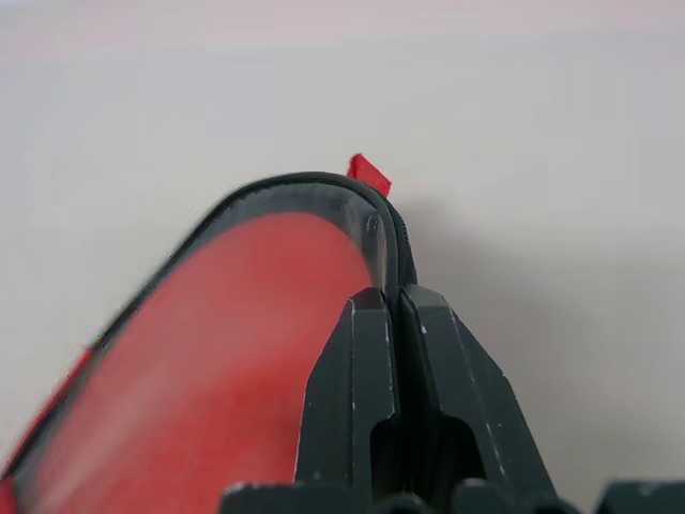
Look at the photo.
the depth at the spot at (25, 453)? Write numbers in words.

Eighteen centimetres.

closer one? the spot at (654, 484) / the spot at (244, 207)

The spot at (654, 484).

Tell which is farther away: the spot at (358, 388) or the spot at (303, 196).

The spot at (303, 196).

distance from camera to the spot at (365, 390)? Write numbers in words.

Six centimetres.

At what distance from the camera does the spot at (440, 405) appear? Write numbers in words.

Six centimetres.

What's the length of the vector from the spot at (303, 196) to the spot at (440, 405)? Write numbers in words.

Eleven centimetres.

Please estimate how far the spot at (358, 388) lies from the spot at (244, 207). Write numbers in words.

Thirteen centimetres.

